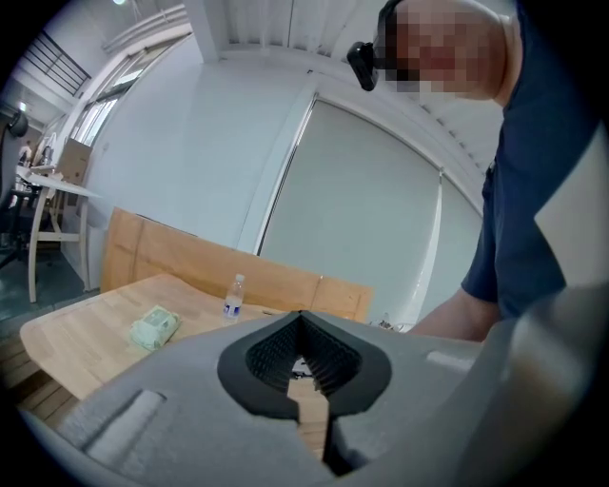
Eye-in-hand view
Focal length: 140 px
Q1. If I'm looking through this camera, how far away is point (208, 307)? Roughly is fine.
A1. 575 mm

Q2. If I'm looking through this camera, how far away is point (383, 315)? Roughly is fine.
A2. 1234 mm

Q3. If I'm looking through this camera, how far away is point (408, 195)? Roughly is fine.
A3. 1246 mm

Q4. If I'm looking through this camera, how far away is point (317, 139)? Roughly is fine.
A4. 1084 mm

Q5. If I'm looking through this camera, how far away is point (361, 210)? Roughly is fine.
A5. 1149 mm

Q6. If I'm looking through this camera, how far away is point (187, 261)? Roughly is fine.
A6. 726 mm

